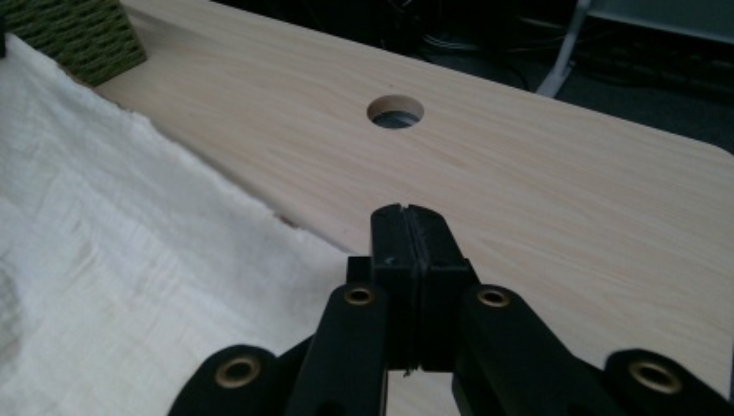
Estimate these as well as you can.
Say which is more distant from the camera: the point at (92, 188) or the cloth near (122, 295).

Of the point at (92, 188) and the cloth near (122, 295), the one sitting further away is the point at (92, 188).

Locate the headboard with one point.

No headboard in view, so I can't say.

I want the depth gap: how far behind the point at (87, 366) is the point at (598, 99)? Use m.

The range offset of the point at (598, 99) beyond the point at (87, 366) is 1.185 metres.

